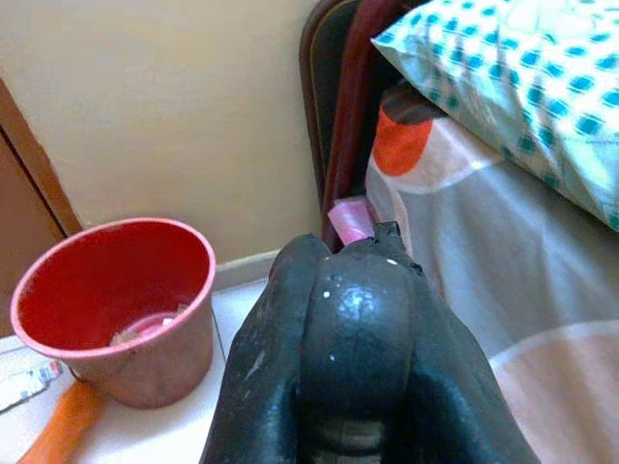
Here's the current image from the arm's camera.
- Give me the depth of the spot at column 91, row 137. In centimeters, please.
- 59.7 centimeters
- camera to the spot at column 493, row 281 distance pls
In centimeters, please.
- 41.0 centimeters
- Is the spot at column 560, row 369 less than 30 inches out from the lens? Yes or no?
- yes
